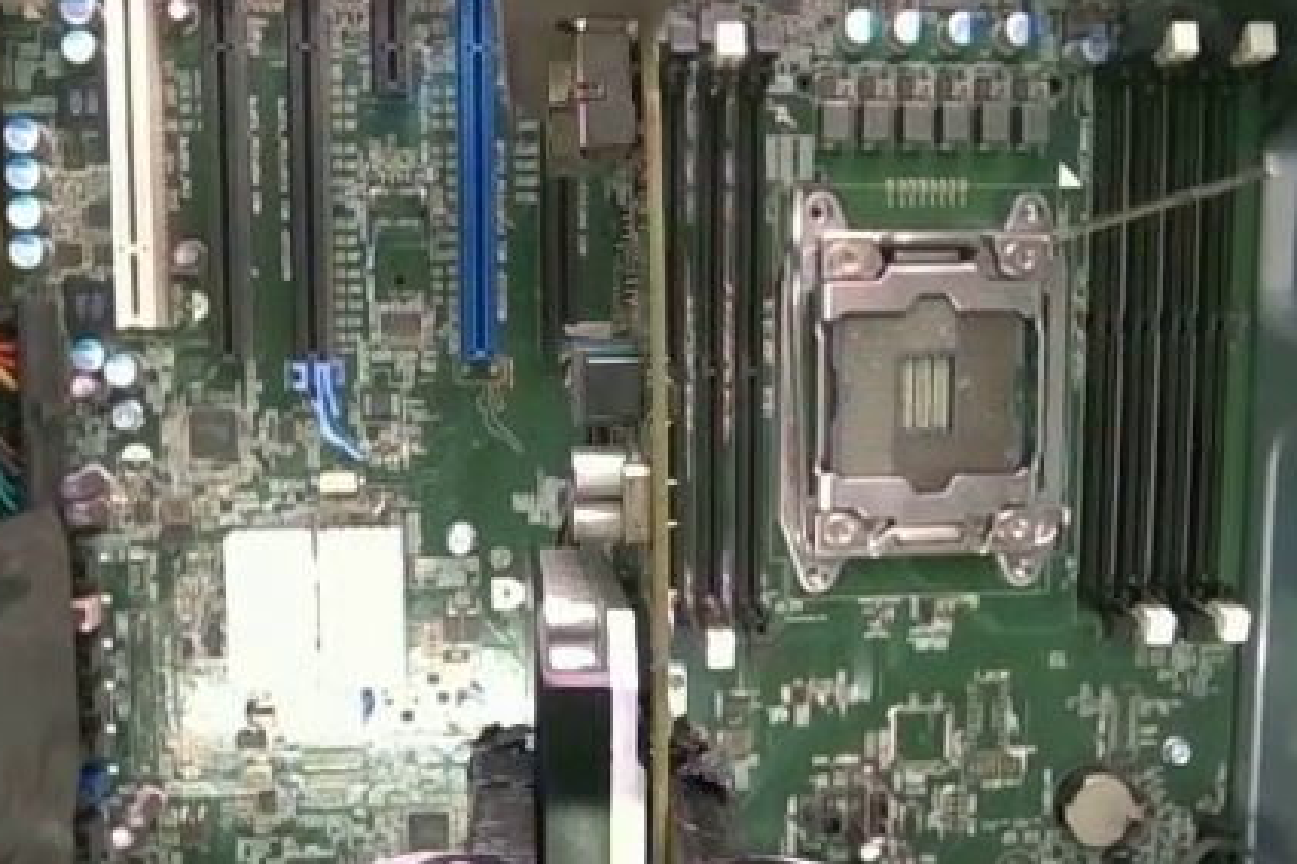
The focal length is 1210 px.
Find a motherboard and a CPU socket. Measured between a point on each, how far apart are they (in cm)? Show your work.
Motherboard: at (361, 364), depth ≈ 30.3 cm
CPU socket: at (923, 340), depth ≈ 30.9 cm
Gap across the image ≈ 14.4 cm
Depth gap = 30.9 - 30.3 = 0.6 cm
Straight-line distance = √(gap across the image² + depth gap²) = √(14.4² + 0.6²) = 14.4 cm
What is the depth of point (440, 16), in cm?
29.6
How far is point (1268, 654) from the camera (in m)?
0.318
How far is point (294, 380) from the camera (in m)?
0.290
